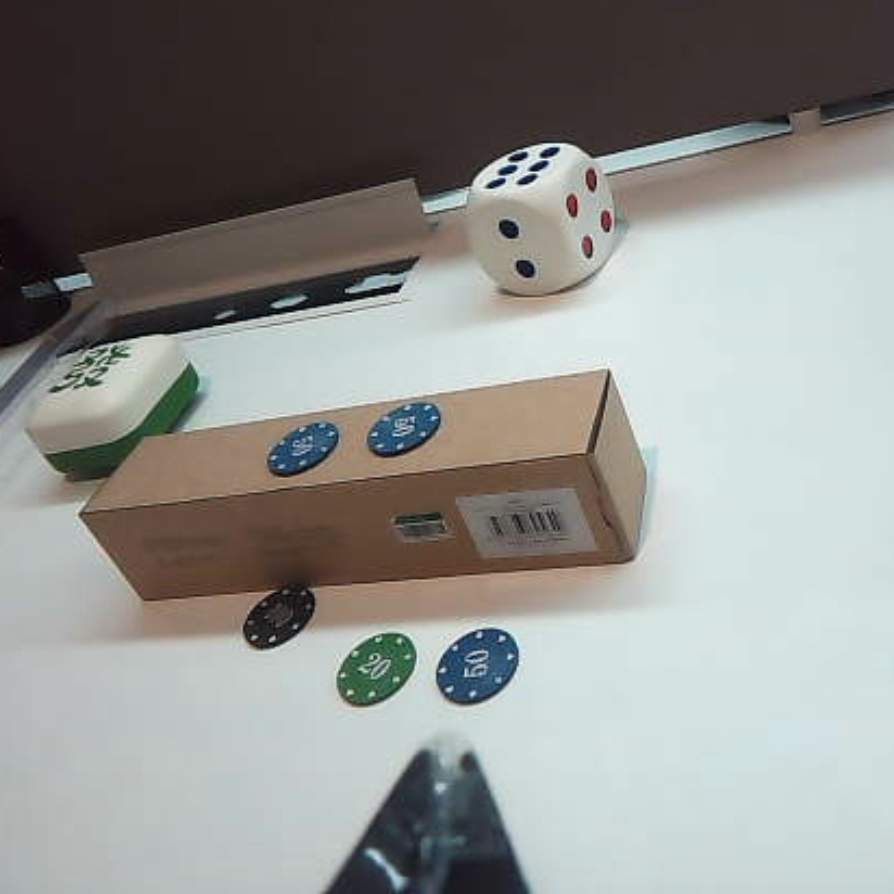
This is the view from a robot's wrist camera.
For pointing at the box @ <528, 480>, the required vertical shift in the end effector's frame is down.
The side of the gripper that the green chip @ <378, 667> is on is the left.
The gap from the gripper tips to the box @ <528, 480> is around 351 millimetres.
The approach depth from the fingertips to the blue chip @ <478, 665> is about 243 millimetres.
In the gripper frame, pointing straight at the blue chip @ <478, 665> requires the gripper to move down.
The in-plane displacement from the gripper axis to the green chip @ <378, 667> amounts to 71 millimetres to the left and 277 millimetres down.
